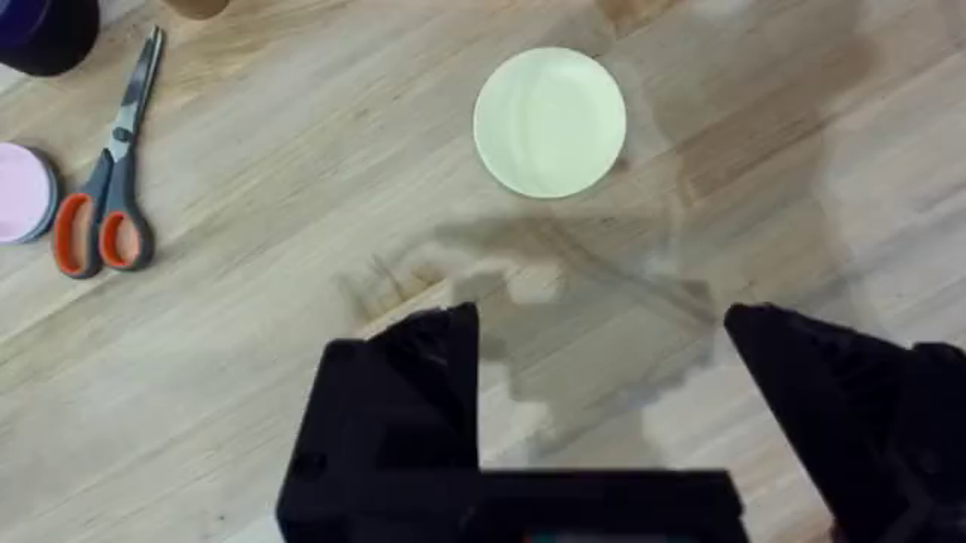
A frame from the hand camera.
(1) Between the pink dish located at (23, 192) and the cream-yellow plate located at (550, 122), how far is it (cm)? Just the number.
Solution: 42.2
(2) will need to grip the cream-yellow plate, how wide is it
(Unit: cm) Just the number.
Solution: 11.6
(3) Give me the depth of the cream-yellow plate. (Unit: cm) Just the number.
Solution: 41.9
